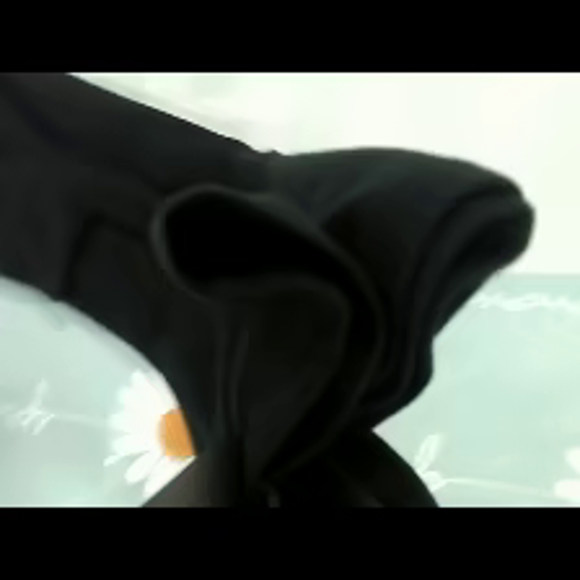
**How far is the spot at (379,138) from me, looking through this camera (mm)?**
410 mm.

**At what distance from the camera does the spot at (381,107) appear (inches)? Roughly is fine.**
16 in.

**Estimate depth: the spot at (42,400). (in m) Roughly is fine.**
0.54 m.

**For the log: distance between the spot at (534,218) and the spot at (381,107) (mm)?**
125 mm.

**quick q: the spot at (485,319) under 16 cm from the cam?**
No.

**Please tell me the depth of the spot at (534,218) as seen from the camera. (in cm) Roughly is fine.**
37 cm.

